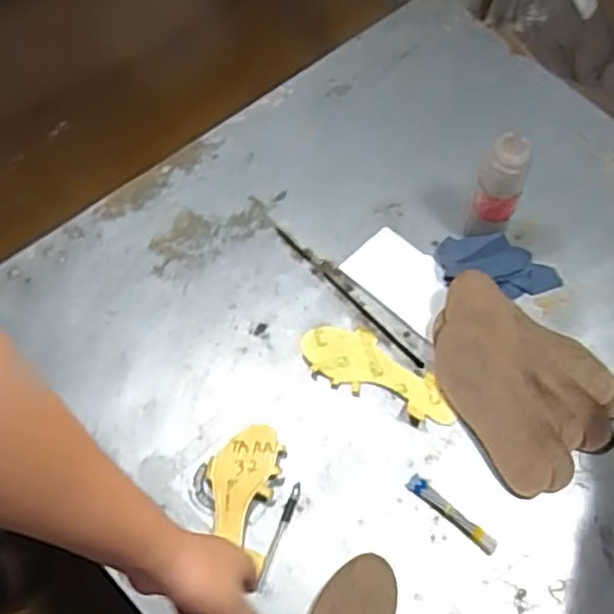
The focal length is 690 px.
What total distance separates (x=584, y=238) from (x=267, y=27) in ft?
3.628

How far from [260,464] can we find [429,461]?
213mm

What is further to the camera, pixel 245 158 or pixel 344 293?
pixel 245 158

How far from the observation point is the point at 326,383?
91.3 cm

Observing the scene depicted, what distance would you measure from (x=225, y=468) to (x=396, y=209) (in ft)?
1.524

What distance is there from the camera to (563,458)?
83.8 cm

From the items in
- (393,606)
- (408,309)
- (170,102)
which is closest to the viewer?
(393,606)

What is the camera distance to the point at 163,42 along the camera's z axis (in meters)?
1.789

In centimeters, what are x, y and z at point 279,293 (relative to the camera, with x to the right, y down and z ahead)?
(-3.6, -1.6, 98.5)

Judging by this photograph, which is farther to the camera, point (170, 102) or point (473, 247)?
point (170, 102)

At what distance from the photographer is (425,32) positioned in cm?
118.0

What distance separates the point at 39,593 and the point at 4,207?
88.8 centimetres

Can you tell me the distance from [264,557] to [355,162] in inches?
23.88

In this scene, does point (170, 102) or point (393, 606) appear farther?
point (170, 102)

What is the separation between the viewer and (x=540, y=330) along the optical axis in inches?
35.77

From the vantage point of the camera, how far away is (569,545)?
79.7 cm

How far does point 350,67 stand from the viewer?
1.170 m

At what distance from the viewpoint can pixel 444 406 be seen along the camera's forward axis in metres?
0.889

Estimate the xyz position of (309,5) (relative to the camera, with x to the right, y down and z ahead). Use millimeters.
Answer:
(15, -752, 1830)

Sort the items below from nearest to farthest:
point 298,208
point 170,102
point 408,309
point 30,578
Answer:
point 408,309 → point 298,208 → point 30,578 → point 170,102

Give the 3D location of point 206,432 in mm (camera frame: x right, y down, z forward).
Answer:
(-127, 163, 889)

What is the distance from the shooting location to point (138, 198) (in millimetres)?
1066

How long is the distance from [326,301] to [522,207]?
13.49 inches
